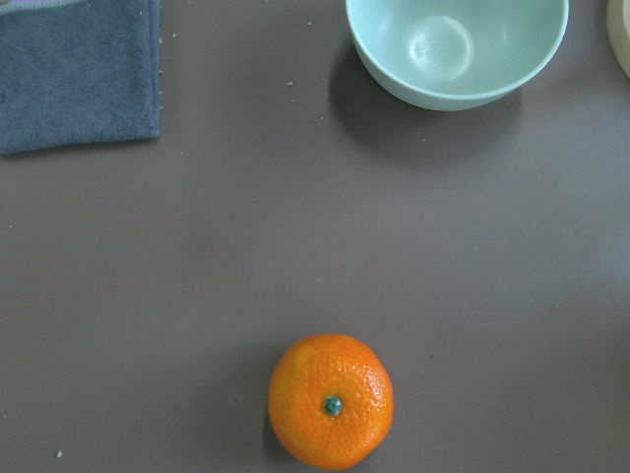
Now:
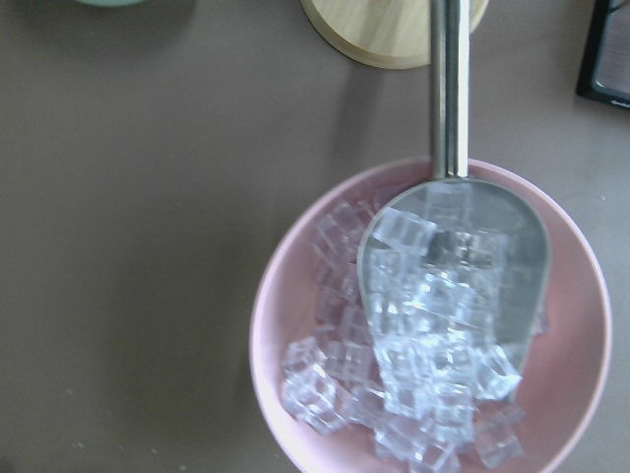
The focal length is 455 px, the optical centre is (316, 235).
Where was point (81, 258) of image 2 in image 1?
[465, 383]
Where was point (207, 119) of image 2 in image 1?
[568, 210]
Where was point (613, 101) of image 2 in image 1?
out of view
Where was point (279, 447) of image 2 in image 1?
out of view
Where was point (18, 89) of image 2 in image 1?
[366, 207]
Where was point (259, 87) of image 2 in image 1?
[614, 167]
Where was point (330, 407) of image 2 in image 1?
out of view
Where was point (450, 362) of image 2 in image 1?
out of view
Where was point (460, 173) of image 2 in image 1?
out of view
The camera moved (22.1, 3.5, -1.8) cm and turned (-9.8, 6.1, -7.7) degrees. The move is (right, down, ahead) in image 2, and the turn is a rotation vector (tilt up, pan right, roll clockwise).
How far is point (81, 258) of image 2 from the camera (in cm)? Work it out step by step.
Match in image 1: (465, 383)
Lens distortion: small
With the camera's turn undone = (465, 383) rotated by (9.8, -6.1, 7.7) degrees = (394, 312)
Parallax in x = 394 − 81 = 313 px
Pixels from centre = 394 − 316 = 78 px
Depth = (focal length × move right − pixels from centre × move ahead) ÷ parallax = (455 × 22.1 − 78 × (-1.8)) ÷ 313 = (10055.5 − (-140.4)) ÷ 313 = 10195.9 ÷ 313 = 32.6 cm
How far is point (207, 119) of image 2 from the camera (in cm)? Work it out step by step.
Match in image 1: (568, 210)
Lens distortion: small
With the camera's turn undone = (568, 210) rotated by (9.8, -6.1, 7.7) degrees = (518, 164)
Parallax in x = 518 − 207 = 311 px
Pixels from centre = 518 − 316 = 202 px
Depth = (focal length × move right − pixels from centre × move ahead) ÷ parallax = (455 × 22.1 − 202 × (-1.8)) ÷ 311 = (10055.5 − (-363.6)) ÷ 311 = 10419.1 ÷ 311 = 33.5 cm
